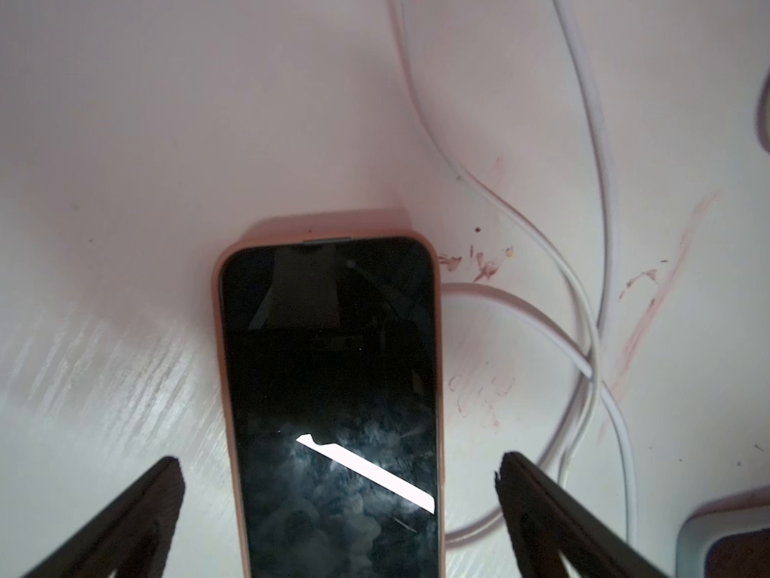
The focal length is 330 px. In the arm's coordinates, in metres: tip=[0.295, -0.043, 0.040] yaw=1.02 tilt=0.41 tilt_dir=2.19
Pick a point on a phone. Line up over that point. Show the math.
Phone: pixel (329, 312)
Where the gripper would land: (332, 435)
Error right in the picture ≈ -0.001 m
Error up in the picture ≈ 0.040 m
Picture right, in the arm's axes = (cos(yaw), sin(yaw)) = (cos(1.02), sin(1.02)) = (0.523, 0.852)
Picture up, in the arm's axes = (-sin(yaw), cos(yaw)) = (-0.852, 0.523)
Move = error right × picture right + error up × picture up = -0.001 × (0.523, 0.852) + 0.040 × (-0.852, 0.523) = (-0.035, 0.020) m
Goal = tip + move = (0.295, -0.043) + (-0.035, 0.020) = (0.260, -0.023) m
Length of the move = √((-0.035)² + 0.020²) = 0.040 m
Lined up to begin with (within 0.02 m)? 0.040 ≥ 0.02, so no
